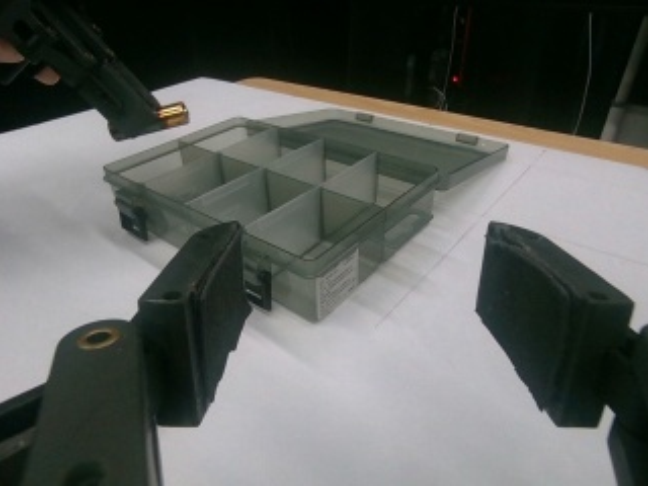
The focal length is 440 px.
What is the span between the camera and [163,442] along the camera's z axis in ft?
0.578

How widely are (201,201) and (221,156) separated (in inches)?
2.72

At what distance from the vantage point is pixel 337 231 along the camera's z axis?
0.277 m

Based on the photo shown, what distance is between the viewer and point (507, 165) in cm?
38.2

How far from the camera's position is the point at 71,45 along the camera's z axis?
0.235 meters

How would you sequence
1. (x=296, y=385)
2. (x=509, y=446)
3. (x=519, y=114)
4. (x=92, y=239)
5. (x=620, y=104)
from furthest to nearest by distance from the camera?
(x=519, y=114)
(x=620, y=104)
(x=92, y=239)
(x=296, y=385)
(x=509, y=446)

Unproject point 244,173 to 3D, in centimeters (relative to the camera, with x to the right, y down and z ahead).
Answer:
(-5.6, -4.9, 31.1)

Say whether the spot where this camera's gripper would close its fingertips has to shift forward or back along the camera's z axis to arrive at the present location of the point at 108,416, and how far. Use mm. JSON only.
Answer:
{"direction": "back", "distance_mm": 61}

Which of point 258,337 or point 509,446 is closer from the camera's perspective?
point 509,446

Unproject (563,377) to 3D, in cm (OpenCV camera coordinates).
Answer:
(4.1, 2.3, 7.4)

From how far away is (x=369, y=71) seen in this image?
1.532 meters

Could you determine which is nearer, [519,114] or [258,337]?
[258,337]

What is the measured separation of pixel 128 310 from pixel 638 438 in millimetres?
236

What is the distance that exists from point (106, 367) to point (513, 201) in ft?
1.057

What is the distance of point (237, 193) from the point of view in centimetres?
28.5

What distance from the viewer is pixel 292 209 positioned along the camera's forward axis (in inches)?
10.10

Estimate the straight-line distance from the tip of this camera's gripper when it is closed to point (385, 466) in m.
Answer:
0.096

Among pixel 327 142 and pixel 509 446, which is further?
pixel 327 142

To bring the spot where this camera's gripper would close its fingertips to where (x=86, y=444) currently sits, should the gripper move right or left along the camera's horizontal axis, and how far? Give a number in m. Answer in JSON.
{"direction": "left", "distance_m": 0.035}

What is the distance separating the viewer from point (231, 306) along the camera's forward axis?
0.091 meters

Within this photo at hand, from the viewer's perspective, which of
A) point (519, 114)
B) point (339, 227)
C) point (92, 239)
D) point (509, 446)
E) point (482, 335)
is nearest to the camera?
point (509, 446)

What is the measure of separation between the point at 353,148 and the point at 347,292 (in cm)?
12.3

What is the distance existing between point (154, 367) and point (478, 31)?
1804mm

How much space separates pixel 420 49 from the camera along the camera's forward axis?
1679mm

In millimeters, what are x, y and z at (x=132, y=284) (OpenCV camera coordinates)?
(-114, 25, 262)

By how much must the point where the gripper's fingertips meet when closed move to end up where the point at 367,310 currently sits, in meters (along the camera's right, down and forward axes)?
(0.014, 0.030, 0.125)

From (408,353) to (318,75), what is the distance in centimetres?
139.5
